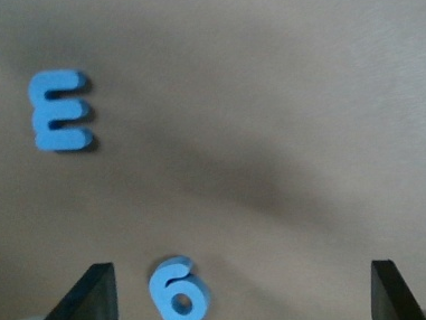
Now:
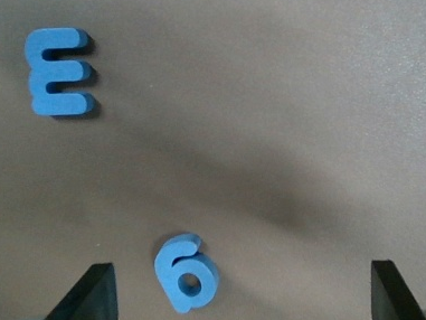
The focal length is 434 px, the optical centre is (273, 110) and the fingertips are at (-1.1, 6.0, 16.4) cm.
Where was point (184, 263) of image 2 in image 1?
[176, 284]
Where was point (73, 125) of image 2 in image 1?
[73, 159]
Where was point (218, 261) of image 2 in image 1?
[210, 279]
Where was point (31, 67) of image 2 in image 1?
[34, 107]
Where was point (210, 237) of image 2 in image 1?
[201, 259]
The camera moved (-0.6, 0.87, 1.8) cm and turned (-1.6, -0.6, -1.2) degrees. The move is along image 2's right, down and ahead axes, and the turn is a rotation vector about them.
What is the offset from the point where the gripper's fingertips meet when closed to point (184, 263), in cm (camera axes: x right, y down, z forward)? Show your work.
Same point in image 1: (176, 284)
Lens distortion: small
Without the rotation = (176, 284) rotated by (1.6, 0.6, 1.2) degrees = (178, 268)
Parallax in x = 178 - 184 = -6 px, too small to triangulate
Estimated depth ~ 19.2 cm
Right of the camera = (x - centre x) * depth / focal length = (184 - 273) * 19.2 / 434 = -3.9 cm
Down from the camera = (y - centre y) * depth / focal length = (263 - 110) * 19.2 / 434 = 6.8 cm
Offset = (right, down, depth) - fingertips = (-3.9, 6.8, 19.2) - (-1.1, 6.0, 16.4) = (-2.8, 0.8, 2.8) cm
If I closed now, would that point be between the fingertips? no
